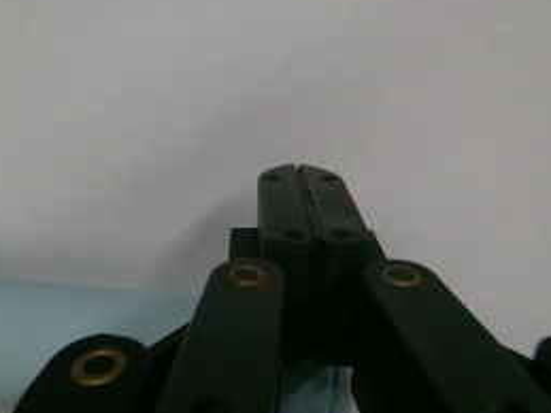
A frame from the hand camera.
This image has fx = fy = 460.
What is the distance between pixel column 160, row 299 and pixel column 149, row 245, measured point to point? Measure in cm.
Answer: 3.1 centimeters
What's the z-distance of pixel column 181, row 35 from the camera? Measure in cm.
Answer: 14.2 centimeters
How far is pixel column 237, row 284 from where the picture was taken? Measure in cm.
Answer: 7.2 centimeters
